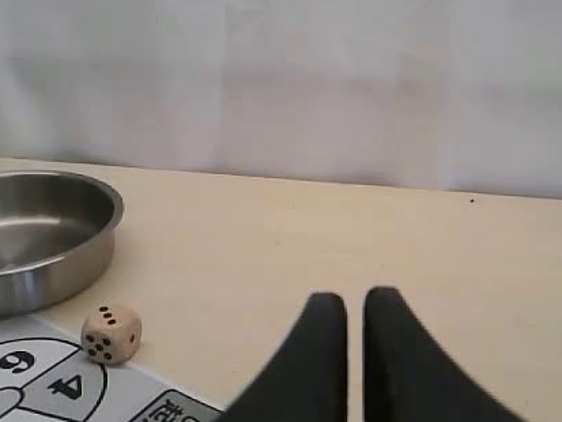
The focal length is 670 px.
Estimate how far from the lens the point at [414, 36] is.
25.4 in

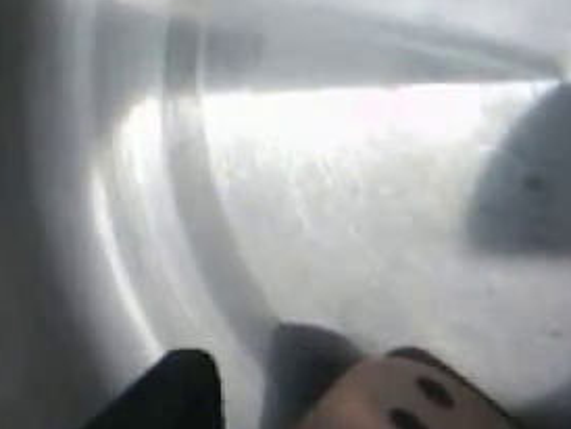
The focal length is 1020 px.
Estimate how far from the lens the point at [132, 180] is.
5.9 in

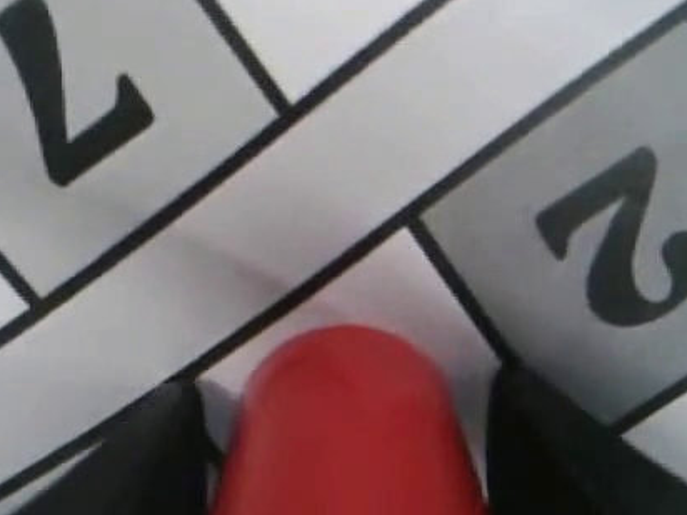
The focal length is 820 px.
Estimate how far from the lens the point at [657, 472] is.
3.4 in

